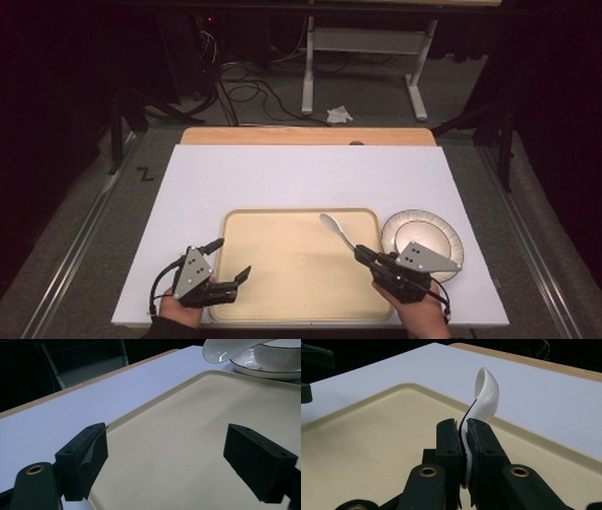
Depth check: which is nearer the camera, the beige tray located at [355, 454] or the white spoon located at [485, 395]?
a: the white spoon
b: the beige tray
a
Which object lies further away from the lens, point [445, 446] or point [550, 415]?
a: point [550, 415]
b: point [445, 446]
a
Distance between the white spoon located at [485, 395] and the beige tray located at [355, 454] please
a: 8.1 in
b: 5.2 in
a
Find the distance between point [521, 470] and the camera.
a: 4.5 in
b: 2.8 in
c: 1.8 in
b
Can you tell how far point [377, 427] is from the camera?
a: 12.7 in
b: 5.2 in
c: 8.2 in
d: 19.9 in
a
